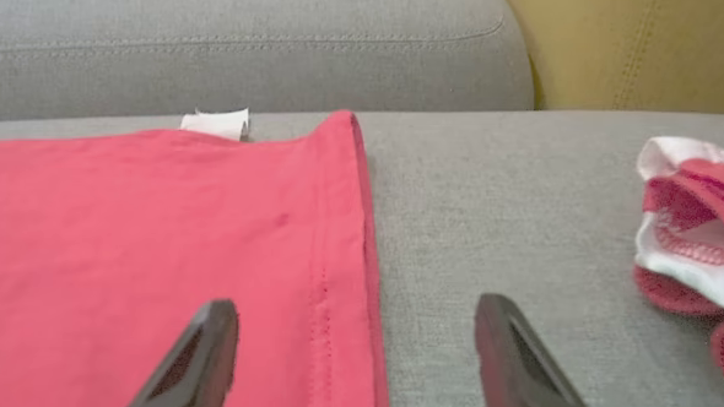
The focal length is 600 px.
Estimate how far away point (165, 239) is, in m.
0.20
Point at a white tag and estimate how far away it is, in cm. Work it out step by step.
Pixel: (207, 123)
Endpoints: (181, 124), (248, 124)
Apparent size = 248 - 181 = 67 px
True size ≈ 3.0 cm
Distance from the camera = focal length * true size / apparent size = 600 * 3.0 / 67 = 26.9 cm
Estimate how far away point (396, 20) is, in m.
0.46
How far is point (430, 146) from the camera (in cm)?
26.6
